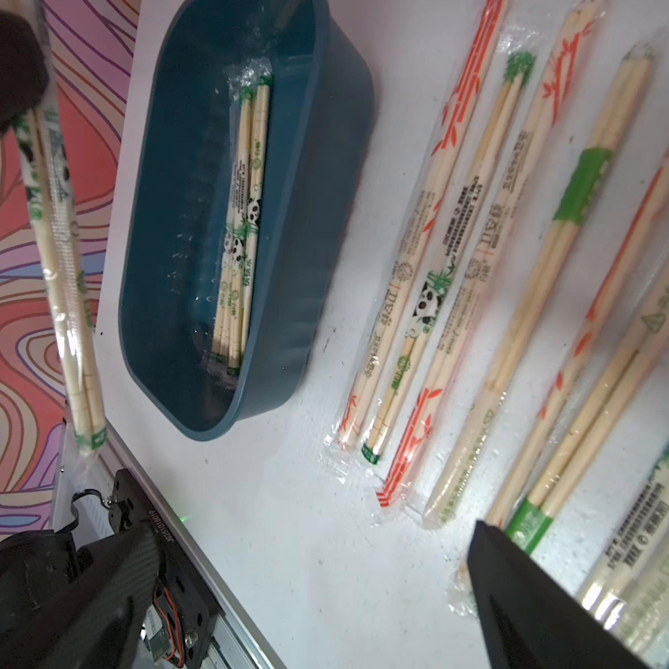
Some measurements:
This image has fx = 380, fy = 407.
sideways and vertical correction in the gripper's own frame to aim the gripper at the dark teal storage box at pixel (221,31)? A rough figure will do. The sideways and vertical offset from the gripper's axis to the dark teal storage box at pixel (221,31) is 7 cm left and 15 cm up.
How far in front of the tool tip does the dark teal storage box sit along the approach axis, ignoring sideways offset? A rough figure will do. 25 cm from the fingertips.
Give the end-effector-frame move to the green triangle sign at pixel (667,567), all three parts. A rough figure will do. About 13 cm right, 4 cm down and 2 cm forward.
